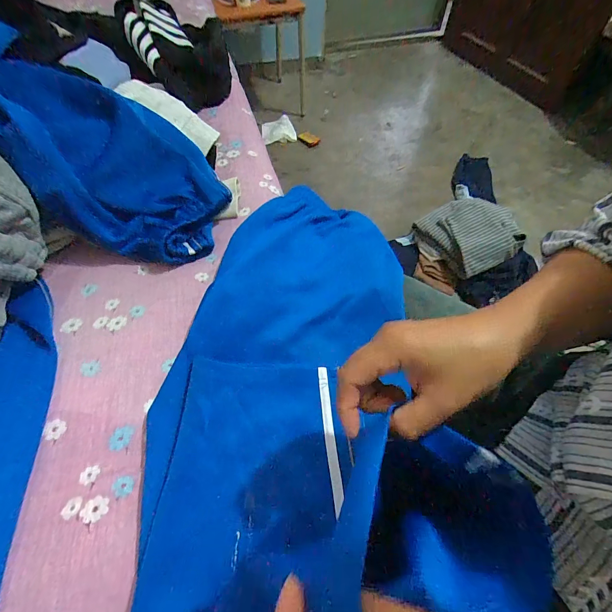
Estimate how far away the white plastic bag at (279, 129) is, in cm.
158.8
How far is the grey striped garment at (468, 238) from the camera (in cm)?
115.9
